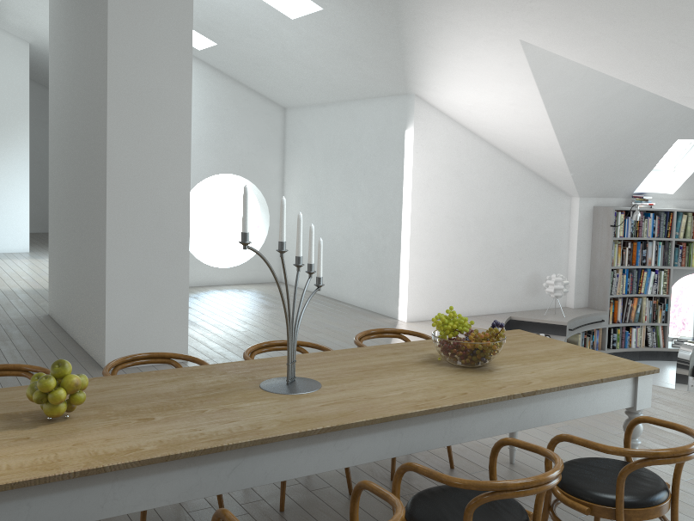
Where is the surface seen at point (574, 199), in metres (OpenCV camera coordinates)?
(3.01, -0.80, 9.92)

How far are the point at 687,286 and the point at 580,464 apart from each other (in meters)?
24.0

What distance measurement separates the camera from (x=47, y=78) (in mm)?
16868

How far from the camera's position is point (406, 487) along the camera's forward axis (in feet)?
13.9

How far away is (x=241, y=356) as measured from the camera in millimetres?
7054

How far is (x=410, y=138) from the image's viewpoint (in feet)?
28.3

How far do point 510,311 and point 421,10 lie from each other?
448 centimetres

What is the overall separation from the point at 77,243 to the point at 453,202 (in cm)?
418

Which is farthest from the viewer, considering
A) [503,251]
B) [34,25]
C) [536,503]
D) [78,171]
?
[34,25]

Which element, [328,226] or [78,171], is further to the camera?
[328,226]

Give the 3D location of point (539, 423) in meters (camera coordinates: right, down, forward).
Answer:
(0.87, 0.73, 3.41)

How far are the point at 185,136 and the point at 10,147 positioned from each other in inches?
352

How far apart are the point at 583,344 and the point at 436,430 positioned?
23.4ft

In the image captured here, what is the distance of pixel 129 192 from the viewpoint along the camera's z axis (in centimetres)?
640

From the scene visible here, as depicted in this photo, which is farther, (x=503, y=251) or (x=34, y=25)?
(x=34, y=25)

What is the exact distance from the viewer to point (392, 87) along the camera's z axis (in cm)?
859

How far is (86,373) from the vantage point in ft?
20.9

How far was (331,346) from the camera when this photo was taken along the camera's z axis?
7.55m

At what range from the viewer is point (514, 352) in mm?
4004

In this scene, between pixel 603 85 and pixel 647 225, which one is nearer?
pixel 603 85

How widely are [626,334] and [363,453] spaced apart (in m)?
8.01

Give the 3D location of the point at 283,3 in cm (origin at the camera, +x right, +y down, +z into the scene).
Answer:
(-65, -263, 774)

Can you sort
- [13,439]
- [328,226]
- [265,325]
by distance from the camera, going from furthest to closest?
1. [328,226]
2. [265,325]
3. [13,439]
